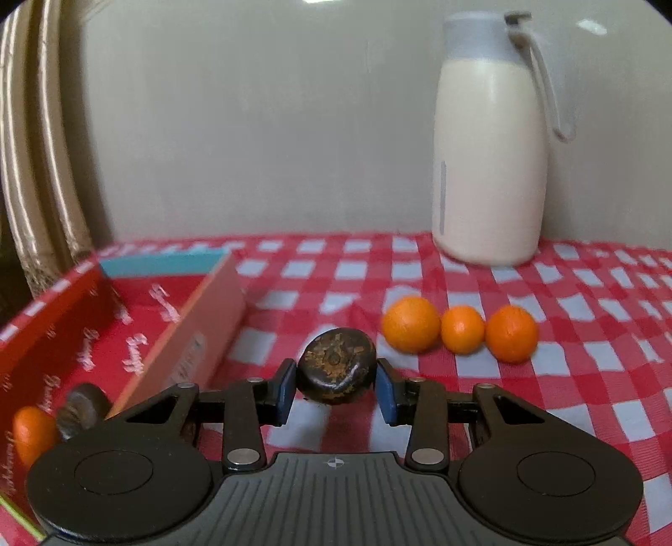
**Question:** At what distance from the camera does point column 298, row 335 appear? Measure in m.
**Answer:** 0.231 m

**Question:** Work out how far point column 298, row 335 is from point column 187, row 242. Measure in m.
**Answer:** 0.301 m

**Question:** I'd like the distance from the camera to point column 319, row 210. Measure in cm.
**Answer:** 44.4 cm

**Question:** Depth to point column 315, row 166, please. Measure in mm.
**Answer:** 413 mm

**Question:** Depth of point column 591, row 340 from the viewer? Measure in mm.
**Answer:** 184 mm

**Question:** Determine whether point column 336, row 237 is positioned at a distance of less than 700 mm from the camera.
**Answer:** Yes

